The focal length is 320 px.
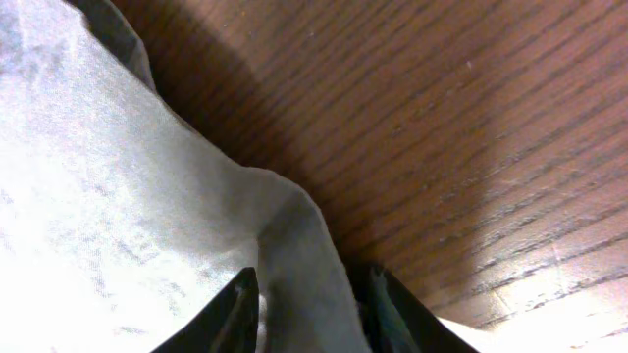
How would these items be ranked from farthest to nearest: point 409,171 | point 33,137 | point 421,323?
point 33,137
point 409,171
point 421,323

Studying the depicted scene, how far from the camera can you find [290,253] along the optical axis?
0.312ft

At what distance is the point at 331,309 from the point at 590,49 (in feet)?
0.282

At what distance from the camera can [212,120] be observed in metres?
0.100

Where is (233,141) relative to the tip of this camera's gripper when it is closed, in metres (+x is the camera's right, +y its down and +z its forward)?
(-0.024, -0.045, 0.004)

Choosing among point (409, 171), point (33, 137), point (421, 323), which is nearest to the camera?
point (421, 323)

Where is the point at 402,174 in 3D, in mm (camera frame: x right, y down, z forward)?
(24, 0, 85)

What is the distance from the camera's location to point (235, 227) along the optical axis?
100 mm

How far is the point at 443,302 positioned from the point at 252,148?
71 mm

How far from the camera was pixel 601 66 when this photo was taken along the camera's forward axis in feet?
0.216

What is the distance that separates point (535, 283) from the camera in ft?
0.266

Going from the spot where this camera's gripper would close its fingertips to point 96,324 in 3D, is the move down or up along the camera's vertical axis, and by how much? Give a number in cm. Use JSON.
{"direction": "down", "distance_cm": 2.9}

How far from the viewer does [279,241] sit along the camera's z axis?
3.82 inches

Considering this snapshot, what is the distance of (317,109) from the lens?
88mm

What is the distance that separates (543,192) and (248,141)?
7.9cm

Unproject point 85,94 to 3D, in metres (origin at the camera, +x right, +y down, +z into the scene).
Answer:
(-0.073, -0.026, 0.102)

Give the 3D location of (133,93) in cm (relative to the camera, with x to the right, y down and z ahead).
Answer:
(-5.5, -2.5, 9.8)

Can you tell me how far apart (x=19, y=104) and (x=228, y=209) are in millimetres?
87

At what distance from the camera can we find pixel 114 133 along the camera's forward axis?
103mm

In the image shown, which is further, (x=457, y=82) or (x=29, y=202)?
(x=29, y=202)

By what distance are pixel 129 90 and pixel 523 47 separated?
0.352ft

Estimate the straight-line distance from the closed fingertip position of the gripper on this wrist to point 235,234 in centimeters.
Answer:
2.9

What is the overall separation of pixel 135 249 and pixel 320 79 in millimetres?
89

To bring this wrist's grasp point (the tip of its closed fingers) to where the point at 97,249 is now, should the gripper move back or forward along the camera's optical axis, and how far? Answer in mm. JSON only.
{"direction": "forward", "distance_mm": 27}

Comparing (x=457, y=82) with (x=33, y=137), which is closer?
(x=457, y=82)

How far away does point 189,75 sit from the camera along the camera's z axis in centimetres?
9.8

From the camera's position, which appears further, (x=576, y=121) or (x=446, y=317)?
(x=446, y=317)
